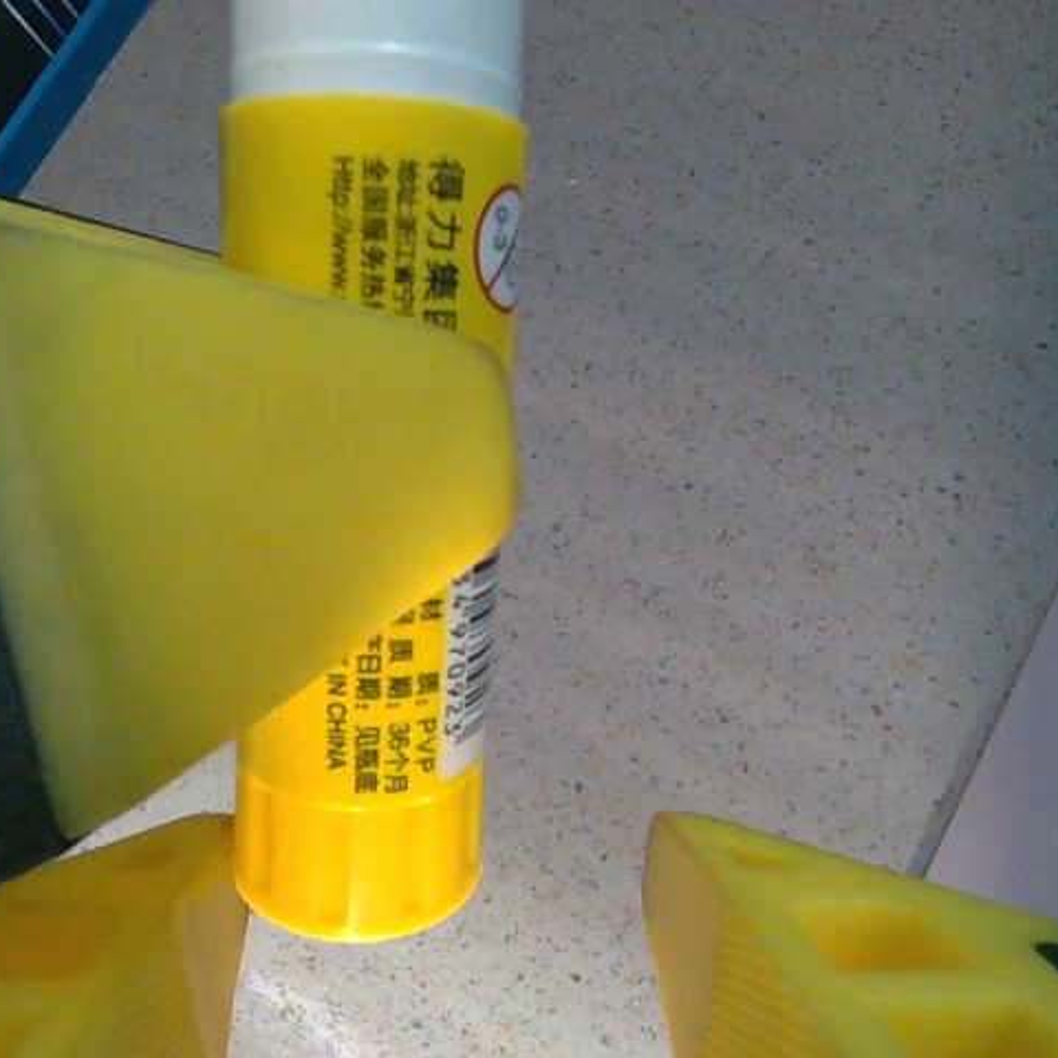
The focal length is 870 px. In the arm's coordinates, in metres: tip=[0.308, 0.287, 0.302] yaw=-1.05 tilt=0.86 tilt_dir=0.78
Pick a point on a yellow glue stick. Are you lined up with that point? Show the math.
Yellow glue stick: at (373, 137)
Spot straight below the gripper: (445, 858)
Error right in the picture: about 0.011 m (as if seen from straight overhead; perspective puts the point's pixel left of the landing spot)
Error up in the picture: about 0.047 m
Picture right, in the arm's axes = (cos(yaw), sin(yaw)) = (cos(-1.05), sin(-1.05)) = (0.498, -0.867)
Picture up, in the arm's axes = (-sin(yaw), cos(yaw)) = (0.867, 0.498)
Move = error right * picture right + error up * picture up = 0.011 * (0.498, -0.867) + 0.047 * (0.867, 0.498) = (0.046, 0.014) m
Goal = tip + move = (0.308, 0.287) + (0.046, 0.014) = (0.354, 0.301) m
Length of the move = sqrt(0.046^2 + 0.014^2) = 0.048 m
Lined up (within 0.02 m)? 0.048 >= 0.02, so no
